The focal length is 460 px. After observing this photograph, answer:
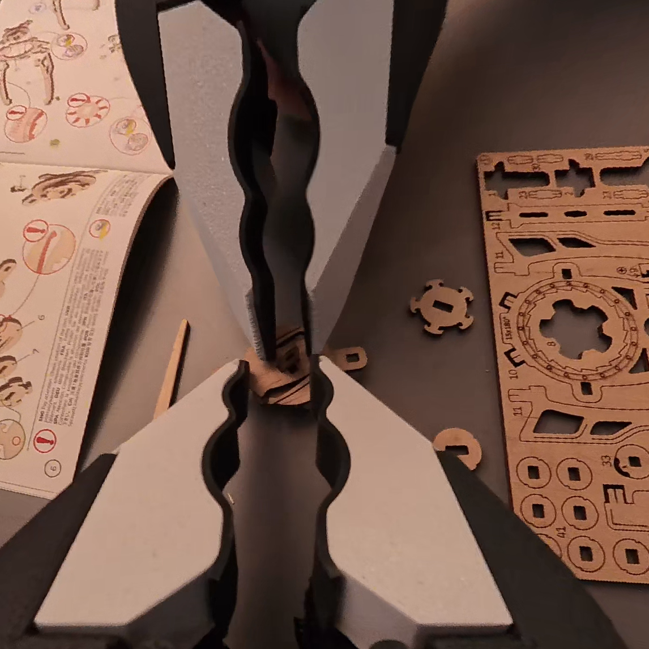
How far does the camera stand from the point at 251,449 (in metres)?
0.155

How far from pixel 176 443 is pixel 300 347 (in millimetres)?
78

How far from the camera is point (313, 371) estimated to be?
0.128 m

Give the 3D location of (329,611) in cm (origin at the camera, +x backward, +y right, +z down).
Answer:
(-6.8, 0.1, 4.8)

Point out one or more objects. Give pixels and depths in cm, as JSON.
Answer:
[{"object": "plywood sheet", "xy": [622, 479], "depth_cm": 14.6}, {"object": "wooden assembly", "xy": [284, 379], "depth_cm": 15.7}]

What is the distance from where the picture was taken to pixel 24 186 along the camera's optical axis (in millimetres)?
197

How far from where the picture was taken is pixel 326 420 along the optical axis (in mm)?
102

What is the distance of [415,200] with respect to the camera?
0.207 m

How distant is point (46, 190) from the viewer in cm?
19.5

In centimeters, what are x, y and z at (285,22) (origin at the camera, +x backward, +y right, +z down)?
(-15.8, -1.4, -8.8)

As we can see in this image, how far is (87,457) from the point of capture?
0.154m

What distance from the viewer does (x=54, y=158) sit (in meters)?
0.223
